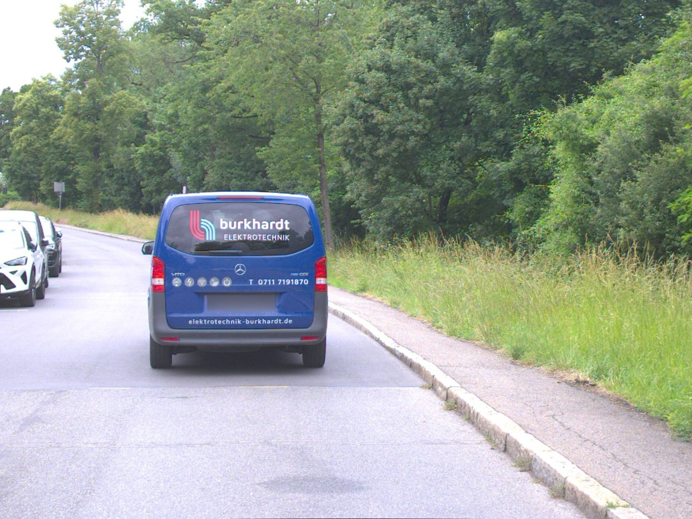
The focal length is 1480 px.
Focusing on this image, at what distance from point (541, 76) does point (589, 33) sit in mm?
1770

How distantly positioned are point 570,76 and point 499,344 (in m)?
21.7

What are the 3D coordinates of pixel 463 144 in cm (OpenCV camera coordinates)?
(324, -313, 4070)

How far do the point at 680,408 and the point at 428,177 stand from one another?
30.7m

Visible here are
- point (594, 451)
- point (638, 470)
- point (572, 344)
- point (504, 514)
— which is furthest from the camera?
point (572, 344)

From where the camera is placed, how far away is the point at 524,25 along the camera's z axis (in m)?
40.7

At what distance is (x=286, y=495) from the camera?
8458 mm

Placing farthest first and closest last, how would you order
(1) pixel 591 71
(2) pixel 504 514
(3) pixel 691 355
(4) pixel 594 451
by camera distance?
(1) pixel 591 71 > (3) pixel 691 355 > (4) pixel 594 451 > (2) pixel 504 514

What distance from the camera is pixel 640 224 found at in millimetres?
21919

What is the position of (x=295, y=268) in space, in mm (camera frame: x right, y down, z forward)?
(-497, 86, 14514)

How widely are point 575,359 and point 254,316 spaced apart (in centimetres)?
332

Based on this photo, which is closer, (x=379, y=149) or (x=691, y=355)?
(x=691, y=355)

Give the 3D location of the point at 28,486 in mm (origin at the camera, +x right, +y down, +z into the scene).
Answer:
(-1871, 1326, 8724)

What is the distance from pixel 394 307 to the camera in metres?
25.2

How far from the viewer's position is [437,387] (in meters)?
14.2

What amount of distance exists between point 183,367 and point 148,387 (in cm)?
158

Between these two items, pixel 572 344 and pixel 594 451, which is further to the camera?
pixel 572 344

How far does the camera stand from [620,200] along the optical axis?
76.1 ft

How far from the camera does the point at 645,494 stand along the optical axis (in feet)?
26.5

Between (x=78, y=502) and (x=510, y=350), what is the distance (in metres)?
9.90

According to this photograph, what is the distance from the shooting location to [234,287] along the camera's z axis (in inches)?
568

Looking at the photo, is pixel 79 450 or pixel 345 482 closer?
pixel 345 482

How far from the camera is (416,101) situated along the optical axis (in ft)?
133
